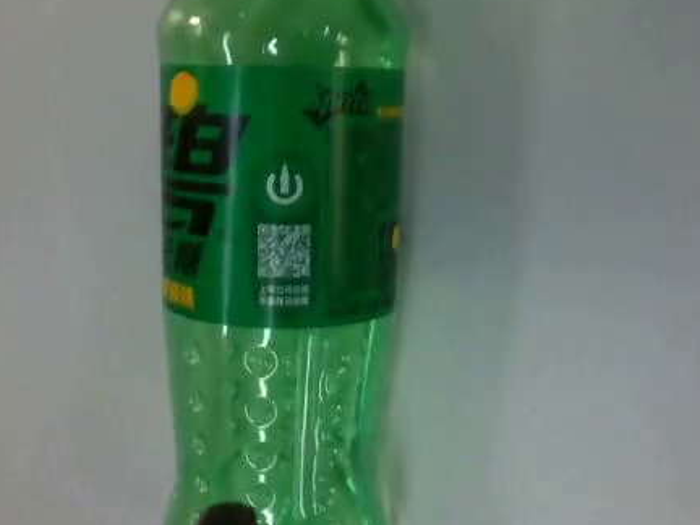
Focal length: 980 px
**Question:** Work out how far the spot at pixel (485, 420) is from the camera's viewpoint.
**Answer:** 27.5 cm

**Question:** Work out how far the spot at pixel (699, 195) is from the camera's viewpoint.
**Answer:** 25.5 cm

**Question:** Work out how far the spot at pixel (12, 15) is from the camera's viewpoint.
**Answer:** 28.2 cm

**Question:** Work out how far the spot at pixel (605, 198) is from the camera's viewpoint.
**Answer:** 25.9 cm

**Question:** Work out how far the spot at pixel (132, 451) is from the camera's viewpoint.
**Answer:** 29.8 cm

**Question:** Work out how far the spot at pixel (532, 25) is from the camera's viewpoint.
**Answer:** 25.6 cm

